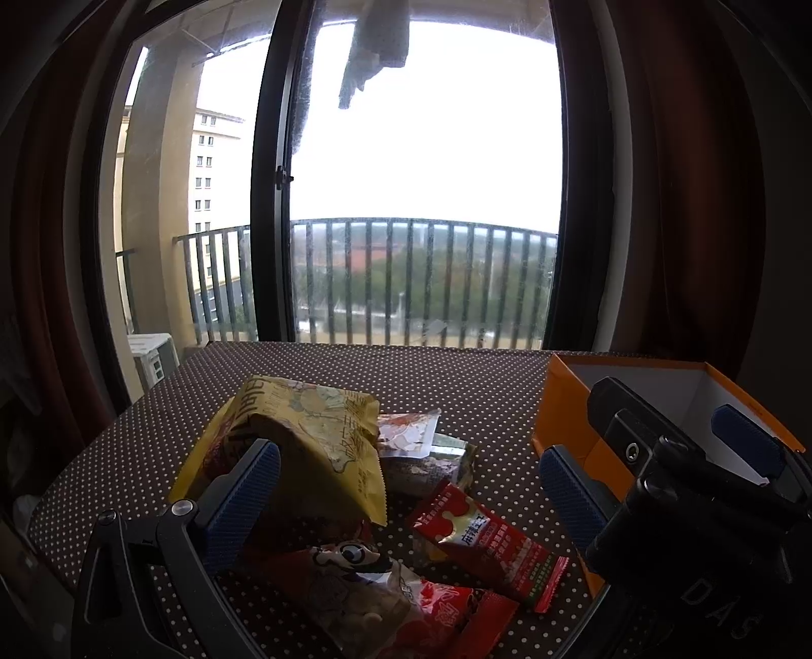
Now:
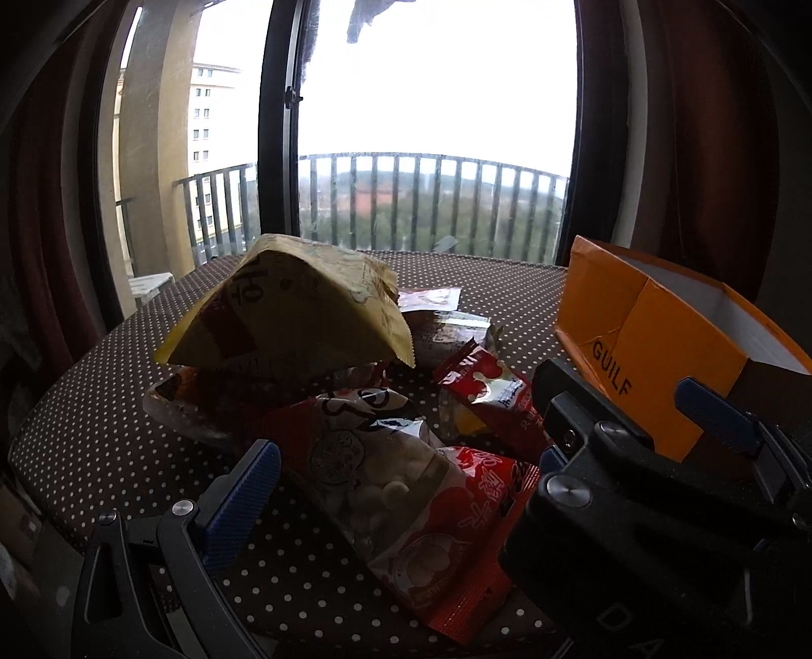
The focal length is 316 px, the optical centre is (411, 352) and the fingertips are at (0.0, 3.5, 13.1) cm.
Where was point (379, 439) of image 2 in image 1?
[357, 586]
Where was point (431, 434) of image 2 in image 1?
[403, 569]
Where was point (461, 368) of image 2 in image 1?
[432, 508]
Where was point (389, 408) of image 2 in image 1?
[365, 563]
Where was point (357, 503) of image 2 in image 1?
[343, 623]
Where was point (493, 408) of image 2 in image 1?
[456, 546]
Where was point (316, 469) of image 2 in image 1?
[312, 600]
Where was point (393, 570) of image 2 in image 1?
out of view
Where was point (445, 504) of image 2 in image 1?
[408, 631]
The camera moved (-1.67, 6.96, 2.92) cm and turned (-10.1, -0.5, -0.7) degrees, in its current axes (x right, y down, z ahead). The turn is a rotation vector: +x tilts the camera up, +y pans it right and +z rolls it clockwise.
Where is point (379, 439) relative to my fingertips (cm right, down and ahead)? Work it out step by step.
Match in image 1: (357, 586)
Lens distortion: too large to triangulate
Estimated depth ≈ 13.7 cm
Right of the camera = (x - centre x) × depth / focal length = (379 - 411) × 13.7 / 316 = -1.4 cm
Down from the camera = (y - centre y) × depth / focal length = (439 - 352) × 13.7 / 316 = 3.8 cm
From the fingertips = (right, down, depth) - fingertips = (-1.4, 3.8, 13.7) - (0.0, 3.5, 13.1) = (-1.4, 0.3, 0.6) cm
Between the fingers? maybe
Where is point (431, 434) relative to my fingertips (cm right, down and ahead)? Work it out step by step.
Match in image 1: (403, 569)
Lens distortion: too large to triangulate
Estimated depth ≈ 17.7 cm
Right of the camera = (x - centre x) × depth / focal length = (431 - 411) × 17.7 / 316 = 1.1 cm
Down from the camera = (y - centre y) × depth / focal length = (434 - 352) × 17.7 / 316 = 4.6 cm
From the fingertips = (right, down, depth) - fingertips = (1.1, 4.6, 17.7) - (0.0, 3.5, 13.1) = (1.1, 1.1, 4.6) cm
Between the fingers? no
